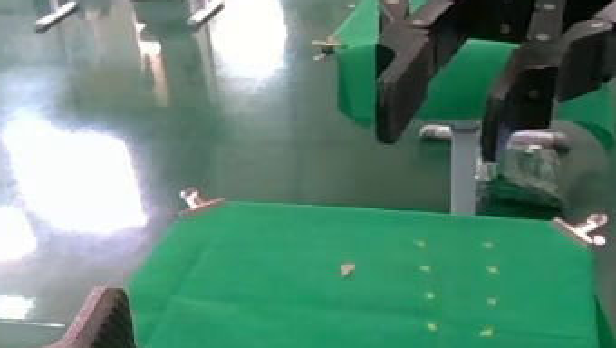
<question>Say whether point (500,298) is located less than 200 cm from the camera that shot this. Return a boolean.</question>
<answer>True</answer>
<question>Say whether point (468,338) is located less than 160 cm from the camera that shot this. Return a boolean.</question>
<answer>True</answer>
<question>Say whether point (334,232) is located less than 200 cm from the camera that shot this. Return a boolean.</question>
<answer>True</answer>
